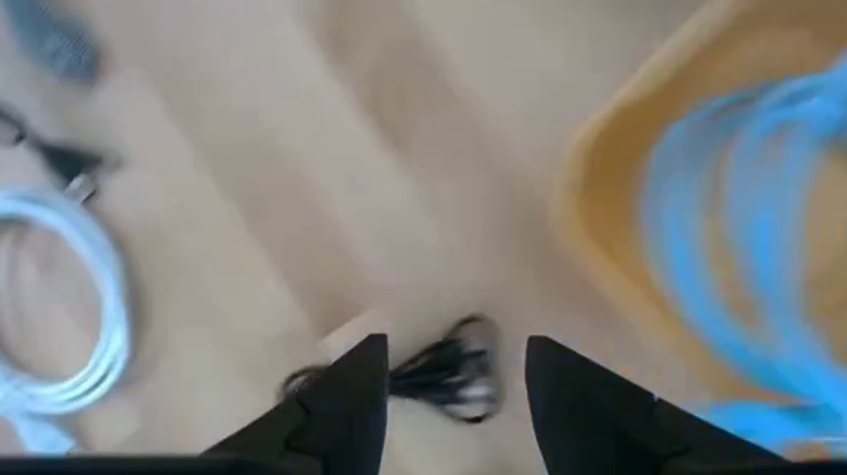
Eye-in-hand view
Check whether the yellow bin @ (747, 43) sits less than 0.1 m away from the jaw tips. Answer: nope
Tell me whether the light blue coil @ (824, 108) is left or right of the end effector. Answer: right
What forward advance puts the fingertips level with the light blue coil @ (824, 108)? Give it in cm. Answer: 12.7
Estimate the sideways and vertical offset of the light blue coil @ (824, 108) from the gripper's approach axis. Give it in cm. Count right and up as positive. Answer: [16.5, 4.7]
